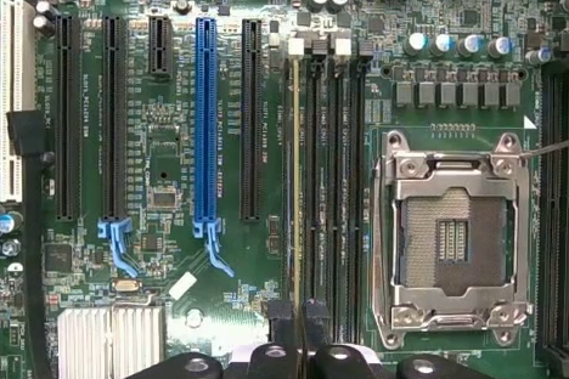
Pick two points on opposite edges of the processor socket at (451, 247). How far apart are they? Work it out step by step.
Physical size: about 8.2 cm
Edge pixels: (451, 153), (451, 329)
Size in the image = 329 - 153 = 176 px
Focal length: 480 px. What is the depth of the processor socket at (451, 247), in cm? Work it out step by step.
Depth = focal length * physical size / size in the image = 480 * 8.2 / 176 = 22.4 cm
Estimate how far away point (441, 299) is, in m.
0.22
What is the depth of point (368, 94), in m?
0.22
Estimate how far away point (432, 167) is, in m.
0.22
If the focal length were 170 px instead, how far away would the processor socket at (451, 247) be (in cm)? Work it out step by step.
Depth = focal length * physical size / size in the image = 170 * 8.2 / 176 = 7.9 cm
